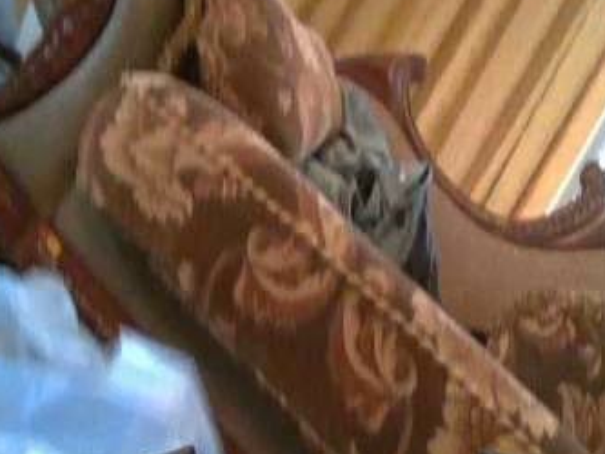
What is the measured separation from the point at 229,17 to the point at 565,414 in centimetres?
90.8

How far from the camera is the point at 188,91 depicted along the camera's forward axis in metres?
0.969

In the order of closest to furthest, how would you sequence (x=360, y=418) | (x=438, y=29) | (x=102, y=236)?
1. (x=360, y=418)
2. (x=102, y=236)
3. (x=438, y=29)

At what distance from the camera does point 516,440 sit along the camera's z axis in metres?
0.732

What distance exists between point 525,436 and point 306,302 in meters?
0.314

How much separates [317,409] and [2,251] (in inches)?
24.84

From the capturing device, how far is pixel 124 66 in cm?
104.0

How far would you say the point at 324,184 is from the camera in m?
1.326

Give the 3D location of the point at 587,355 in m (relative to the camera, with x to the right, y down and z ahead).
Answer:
(0.626, 0.212, 1.282)

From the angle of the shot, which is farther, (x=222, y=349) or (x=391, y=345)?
(x=222, y=349)

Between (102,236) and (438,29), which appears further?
(438,29)

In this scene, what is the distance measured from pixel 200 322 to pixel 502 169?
173.0 cm

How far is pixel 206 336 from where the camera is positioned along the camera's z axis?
91.1 centimetres

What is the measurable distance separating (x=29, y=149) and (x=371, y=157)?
0.833m

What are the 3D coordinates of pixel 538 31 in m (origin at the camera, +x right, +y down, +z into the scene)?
(0.909, -0.561, 2.303)

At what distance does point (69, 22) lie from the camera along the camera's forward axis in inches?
41.57

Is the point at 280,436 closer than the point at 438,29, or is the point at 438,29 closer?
the point at 280,436

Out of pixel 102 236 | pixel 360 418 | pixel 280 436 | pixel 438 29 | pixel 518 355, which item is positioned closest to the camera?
pixel 360 418

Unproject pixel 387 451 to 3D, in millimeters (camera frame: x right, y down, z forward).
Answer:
(110, 218, 750)

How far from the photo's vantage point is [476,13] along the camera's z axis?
2.394m

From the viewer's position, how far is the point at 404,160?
170.5 cm

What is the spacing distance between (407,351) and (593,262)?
3.424ft

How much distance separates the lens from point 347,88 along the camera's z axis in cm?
180.8
